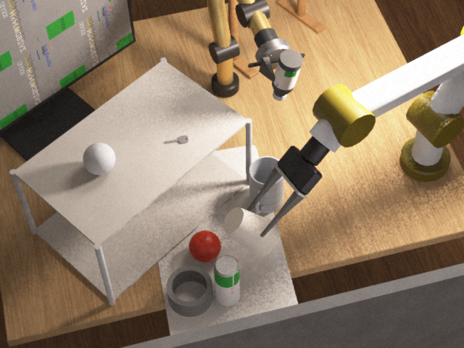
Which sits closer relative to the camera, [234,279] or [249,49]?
[234,279]

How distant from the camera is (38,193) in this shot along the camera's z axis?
1842 mm

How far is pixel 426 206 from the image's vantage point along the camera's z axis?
6.848 feet

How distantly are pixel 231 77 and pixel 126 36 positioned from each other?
288 mm

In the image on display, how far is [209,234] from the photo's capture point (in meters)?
1.976

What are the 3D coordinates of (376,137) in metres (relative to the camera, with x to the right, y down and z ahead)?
(0.357, -0.090, 2.212)

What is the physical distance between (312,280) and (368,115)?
1.144m

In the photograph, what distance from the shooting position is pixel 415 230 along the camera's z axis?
2.049 m

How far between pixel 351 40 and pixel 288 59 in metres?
0.602

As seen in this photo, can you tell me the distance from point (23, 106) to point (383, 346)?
1073 mm

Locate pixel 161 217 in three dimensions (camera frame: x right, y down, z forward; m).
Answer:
(-0.163, 0.101, 2.071)

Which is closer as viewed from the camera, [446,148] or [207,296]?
[207,296]

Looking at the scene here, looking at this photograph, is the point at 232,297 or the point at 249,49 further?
the point at 249,49

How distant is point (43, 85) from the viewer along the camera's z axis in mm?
2154

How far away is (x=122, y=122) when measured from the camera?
6.395 ft

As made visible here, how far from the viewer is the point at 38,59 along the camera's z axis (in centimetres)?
208.5

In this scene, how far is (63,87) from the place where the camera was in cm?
221.3
